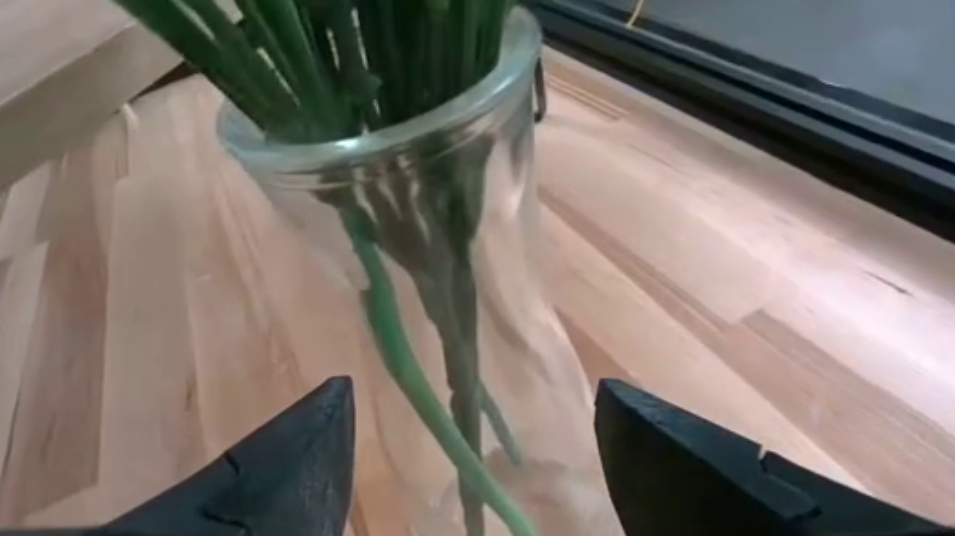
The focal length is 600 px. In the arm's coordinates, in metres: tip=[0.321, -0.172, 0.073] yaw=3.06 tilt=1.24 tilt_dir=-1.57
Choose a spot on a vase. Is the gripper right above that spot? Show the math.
Vase: pixel (410, 199)
Where the gripper would land: (485, 398)
Error right in the image ≈ -0.002 m
Error up in the image ≈ 0.000 m
Image right, in the arm's axes = (cos(yaw), sin(yaw)) = (cos(3.06), sin(3.06)) = (-0.997, 0.082)
Image up, in the arm's axes = (-sin(yaw), cos(yaw)) = (-0.082, -0.997)
Move = error right · image right + error up · image up = -0.002 · (-0.997, 0.082) + 0.000 · (-0.082, -0.997) = (0.002, 0.000) m
New position = tip + move = (0.321, -0.172) + (0.002, 0.000) = (0.323, -0.172) m
Length of the move = √(0.002² + 0.000²) = 0.002 m
Lined up (within 0.02 m)? 0.002 < 0.02, so yes
